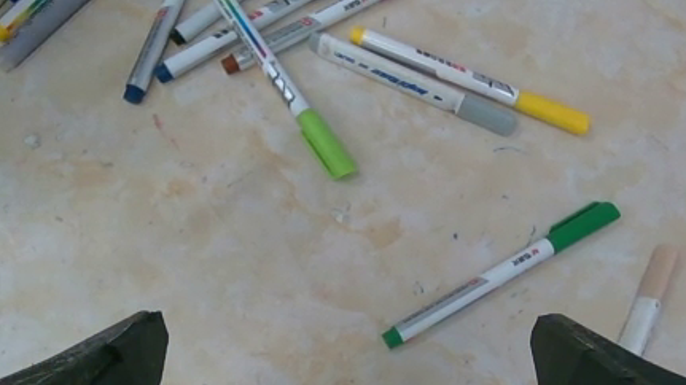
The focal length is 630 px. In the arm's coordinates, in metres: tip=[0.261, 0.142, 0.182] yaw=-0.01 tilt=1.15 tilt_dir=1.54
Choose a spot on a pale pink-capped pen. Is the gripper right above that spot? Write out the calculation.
Pale pink-capped pen: at (648, 299)
Going straight down, the gripper lands at: (335, 373)
Gap right in the picture ~ 0.163 m
Gap up in the picture ~ 0.039 m
Picture right, in the arm's axes = (cos(yaw), sin(yaw)) = (cos(-0.01), sin(-0.01)) = (1.000, -0.010)
Picture up, in the arm's axes = (-sin(yaw), cos(yaw)) = (0.010, 1.000)
Move = gap right * picture right + gap up * picture up = 0.163 * (1.000, -0.010) + 0.039 * (0.010, 1.000) = (0.163, 0.037) m
Goal = tip + move = (0.261, 0.142) + (0.163, 0.037) = (0.424, 0.179) m
Length of the move = sqrt(0.163**2 + 0.037**2) = 0.167 m
Lined up (within 0.02 m)? 0.167 >= 0.02, so no
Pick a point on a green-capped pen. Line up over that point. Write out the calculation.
Green-capped pen: at (502, 276)
Going straight down, the gripper lands at: (335, 373)
Gap right in the picture ~ 0.084 m
Gap up in the picture ~ 0.049 m
Picture right, in the arm's axes = (cos(yaw), sin(yaw)) = (cos(-0.01), sin(-0.01)) = (1.000, -0.010)
Picture up, in the arm's axes = (-sin(yaw), cos(yaw)) = (0.010, 1.000)
Move = gap right * picture right + gap up * picture up = 0.084 * (1.000, -0.010) + 0.049 * (0.010, 1.000) = (0.084, 0.048) m
Goal = tip + move = (0.261, 0.142) + (0.084, 0.048) = (0.345, 0.190) m
Length of the move = sqrt(0.084**2 + 0.048**2) = 0.097 m
Lined up to begin with (within 0.02 m)? 0.097 >= 0.02, so no
